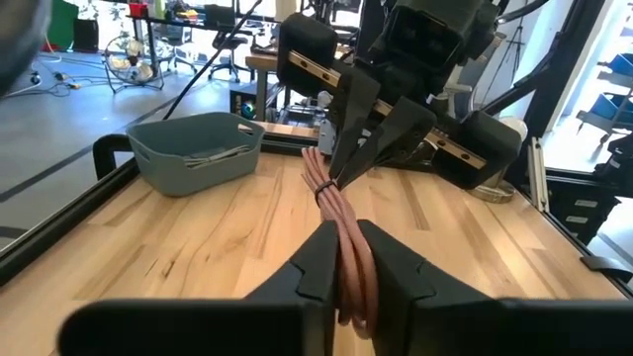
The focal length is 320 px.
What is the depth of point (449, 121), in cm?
22.8
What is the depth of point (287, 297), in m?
0.059
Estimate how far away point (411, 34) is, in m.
0.207
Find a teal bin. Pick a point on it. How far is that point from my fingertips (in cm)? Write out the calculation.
Where the fingertips would meet: pixel (348, 237), depth: about 11.0 cm
Teal bin: pixel (194, 149), depth: about 62.3 cm
Ahead = object depth - fingertip depth = 62.3 - 11.0 = 51.3 cm
Right of the fingertips: about -25.2 cm
Down from the fingertips: about -8.0 cm
Distance = sqrt(ahead^2 + right^2 + down^2) = sqrt(51.3^2 + (-25.2)^2 + (-8.0)^2) = 57.7 cm
